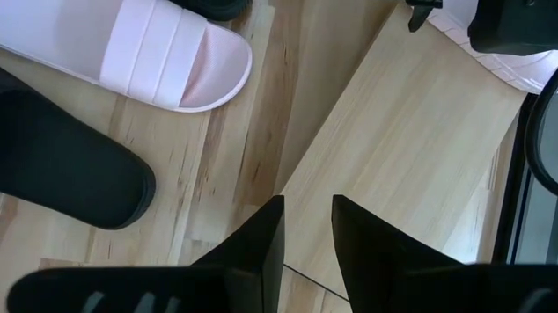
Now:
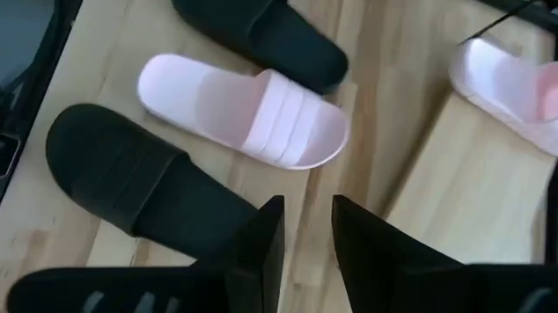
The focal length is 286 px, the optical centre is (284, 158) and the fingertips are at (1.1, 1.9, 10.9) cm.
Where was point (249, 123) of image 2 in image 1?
[102, 51]
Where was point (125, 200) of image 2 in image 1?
out of view
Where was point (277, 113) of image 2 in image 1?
[141, 40]
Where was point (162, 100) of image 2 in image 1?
[12, 25]
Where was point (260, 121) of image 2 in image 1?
[117, 49]
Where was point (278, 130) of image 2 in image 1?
[144, 61]
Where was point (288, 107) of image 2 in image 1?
[156, 32]
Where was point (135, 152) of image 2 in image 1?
out of view
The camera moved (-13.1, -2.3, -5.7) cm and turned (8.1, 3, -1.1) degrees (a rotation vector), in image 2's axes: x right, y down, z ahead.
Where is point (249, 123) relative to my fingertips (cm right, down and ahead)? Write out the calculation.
Same point in image 1: (102, 51)
Lens distortion: small
Corrected for the turn = (102, 51) rotated by (-8.1, -3, 1.1) degrees = (90, 89)
Parallax in x = 90 - 249 = -159 px
Pixels from centre = 90 - 284 = -194 px
Depth = (focal length · move right - pixels from centre · move ahead) / parallax = (286 · (-13.1) - (-194) · (-5.7)) / (-159) = (-3746.6 - 1105.8) / (-159) = -4852.4 / (-159) = 30.5 cm
Right of the camera = (x - centre x) · depth / focal length = (249 - 284) · 30.5 / 286 = -3.7 cm
Down from the camera = (y - centre y) · depth / focal length = (123 - 158) · 30.5 / 286 = -3.7 cm
Offset = (right, down, depth) - fingertips = (-3.7, -3.7, 30.5) - (1.1, 1.9, 10.9) = (-4.8, -5.6, 19.6) cm
Would the fingertips close on that exact spot? no
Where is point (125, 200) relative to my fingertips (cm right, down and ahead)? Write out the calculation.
Same point in image 1: out of view, so can't triangulate
Depth by eye ≈ 26.2 cm
Right of the camera = (x - centre x) · depth / focal length = (125 - 284) · 26.2 / 286 = -14.6 cm
Down from the camera = (y - centre y) · depth / focal length = (200 - 158) · 26.2 / 286 = 3.8 cm
Offset = (right, down, depth) - fingertips = (-14.6, 3.8, 26.2) - (1.1, 1.9, 10.9) = (-15.7, 1.9, 15.3) cm
Would the fingertips close on that exact spot? no
